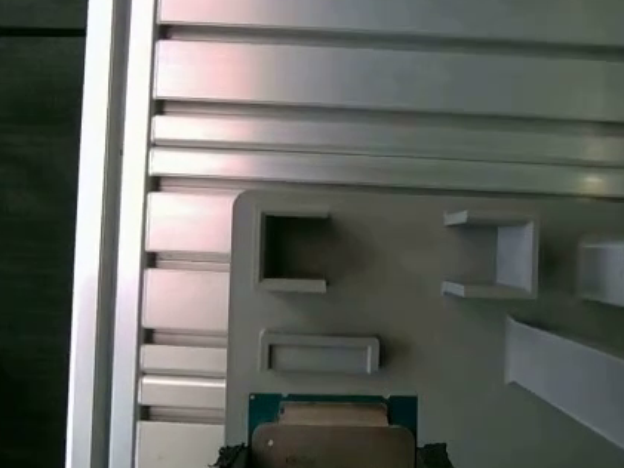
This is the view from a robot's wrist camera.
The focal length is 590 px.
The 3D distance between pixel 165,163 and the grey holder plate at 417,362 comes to 0.165m.
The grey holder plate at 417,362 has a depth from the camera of 0.299m.
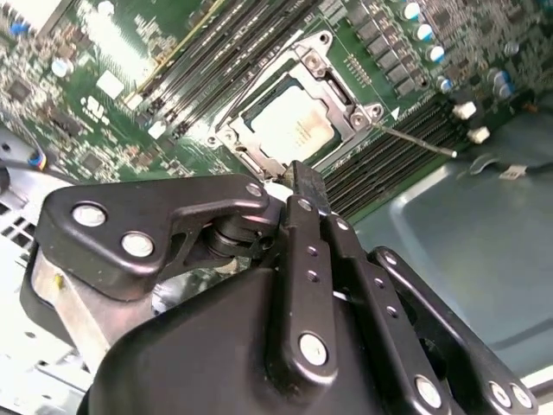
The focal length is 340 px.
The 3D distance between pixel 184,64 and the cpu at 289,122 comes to 0.071m.
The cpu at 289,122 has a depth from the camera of 0.215m.
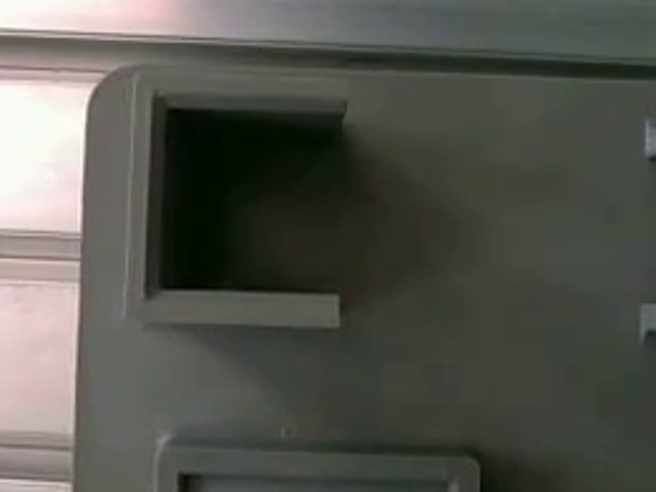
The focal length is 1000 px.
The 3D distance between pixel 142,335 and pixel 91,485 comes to 0.030m.
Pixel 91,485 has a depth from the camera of 0.186m.
